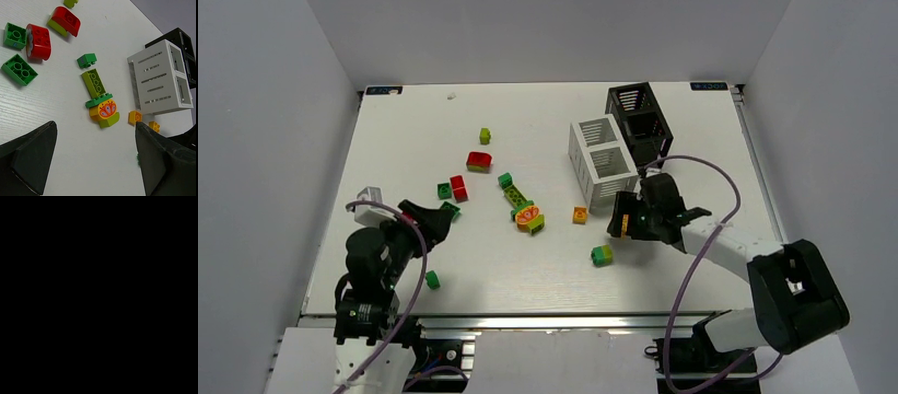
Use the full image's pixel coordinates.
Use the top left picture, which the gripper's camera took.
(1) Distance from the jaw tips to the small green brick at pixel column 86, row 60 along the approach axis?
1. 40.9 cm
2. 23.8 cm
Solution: 2.
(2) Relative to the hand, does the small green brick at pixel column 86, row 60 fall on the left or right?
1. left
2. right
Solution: 1.
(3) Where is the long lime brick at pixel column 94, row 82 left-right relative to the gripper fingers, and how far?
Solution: left by 1.2 cm
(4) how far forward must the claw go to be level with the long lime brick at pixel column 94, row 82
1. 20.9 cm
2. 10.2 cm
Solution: 1.
